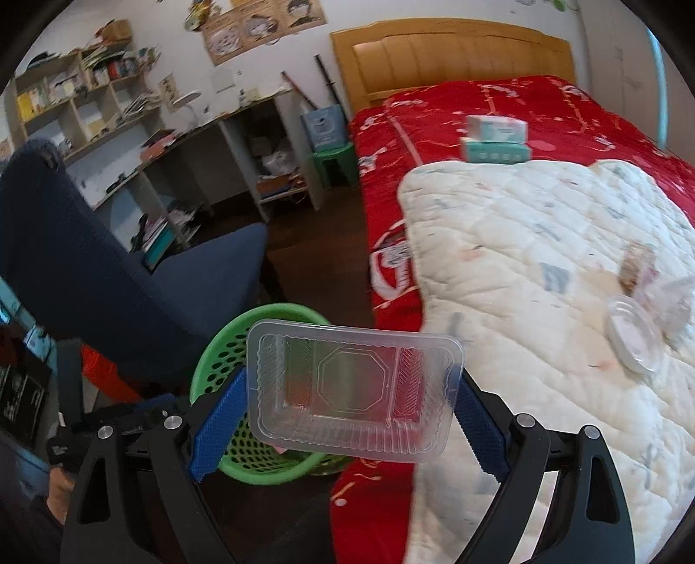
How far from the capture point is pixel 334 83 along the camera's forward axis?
4.389 feet

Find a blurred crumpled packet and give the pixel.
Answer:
[639, 269]

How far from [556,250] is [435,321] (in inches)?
7.21

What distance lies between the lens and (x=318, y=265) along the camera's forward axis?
1.236 meters

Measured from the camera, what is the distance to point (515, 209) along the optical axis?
1.032ft

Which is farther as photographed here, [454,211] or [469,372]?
[454,211]

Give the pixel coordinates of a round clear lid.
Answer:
(632, 342)

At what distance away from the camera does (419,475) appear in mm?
176

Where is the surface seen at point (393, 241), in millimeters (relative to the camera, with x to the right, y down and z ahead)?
(82, -95, 456)

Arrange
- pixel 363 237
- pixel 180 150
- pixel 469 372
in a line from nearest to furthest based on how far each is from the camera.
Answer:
pixel 469 372
pixel 363 237
pixel 180 150

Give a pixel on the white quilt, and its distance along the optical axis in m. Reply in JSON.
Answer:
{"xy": [542, 282], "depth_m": 0.217}

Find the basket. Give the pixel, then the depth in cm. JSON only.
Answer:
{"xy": [216, 360], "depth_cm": 41.2}

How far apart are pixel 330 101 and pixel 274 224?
0.937 m

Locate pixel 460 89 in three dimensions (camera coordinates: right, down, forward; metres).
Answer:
(0.601, -1.091, 1.002)

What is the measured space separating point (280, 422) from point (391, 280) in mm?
315

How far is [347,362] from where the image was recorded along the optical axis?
0.387 feet

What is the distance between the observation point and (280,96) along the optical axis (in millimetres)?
1114

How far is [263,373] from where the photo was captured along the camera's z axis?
115 mm

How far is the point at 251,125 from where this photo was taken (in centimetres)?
138.5

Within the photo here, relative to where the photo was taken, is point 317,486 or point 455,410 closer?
point 455,410

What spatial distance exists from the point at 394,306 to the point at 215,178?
2.145 m
